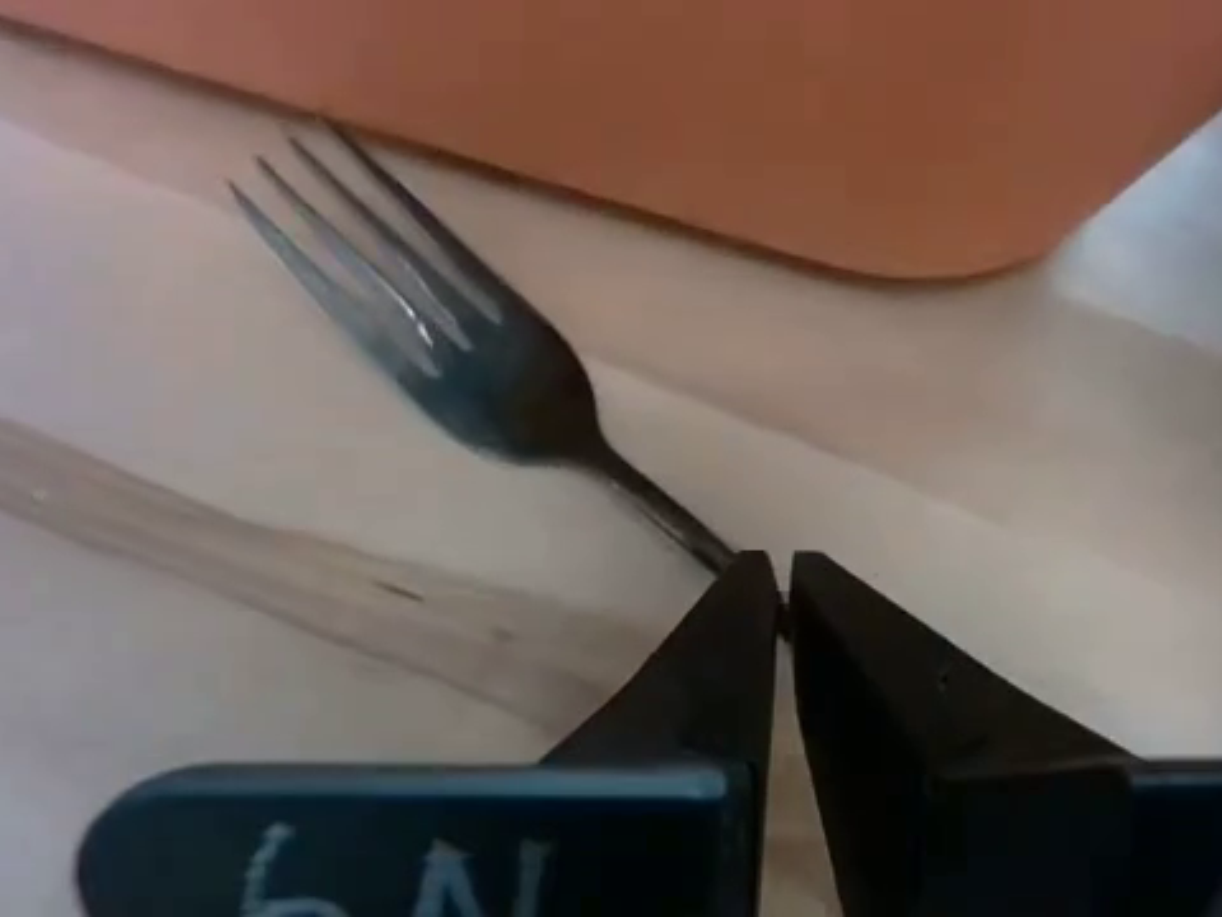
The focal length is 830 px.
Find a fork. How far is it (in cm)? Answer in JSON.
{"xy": [464, 345], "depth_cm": 13.2}
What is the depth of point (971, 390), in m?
0.135
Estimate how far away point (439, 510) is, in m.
0.123
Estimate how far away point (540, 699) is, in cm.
11.5
